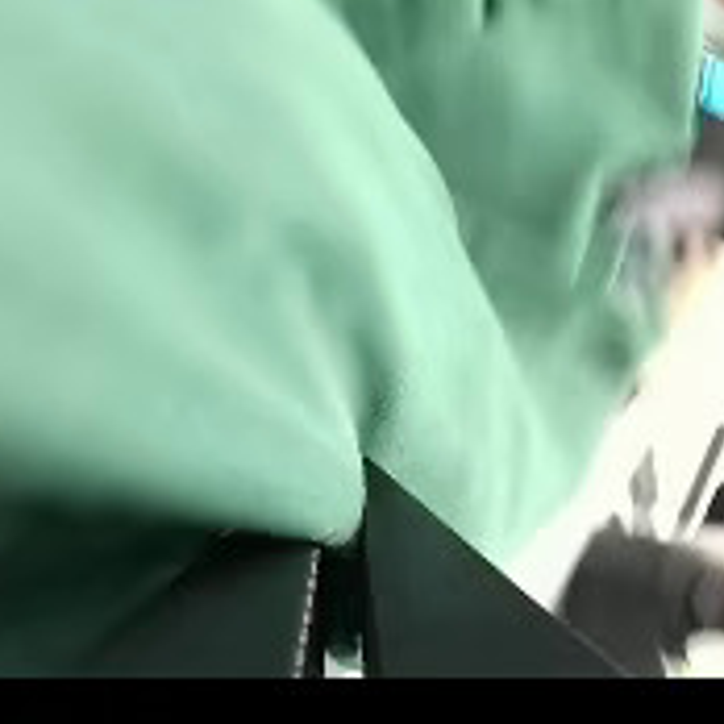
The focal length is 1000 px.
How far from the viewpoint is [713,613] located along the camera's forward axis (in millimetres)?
602

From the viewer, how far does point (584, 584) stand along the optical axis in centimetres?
65.3

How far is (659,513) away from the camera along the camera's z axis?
29.89 inches

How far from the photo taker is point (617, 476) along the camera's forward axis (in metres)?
0.72

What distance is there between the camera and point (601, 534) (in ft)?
2.21

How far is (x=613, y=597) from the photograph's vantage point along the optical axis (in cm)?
63.8

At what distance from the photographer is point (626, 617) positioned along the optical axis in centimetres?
63.3
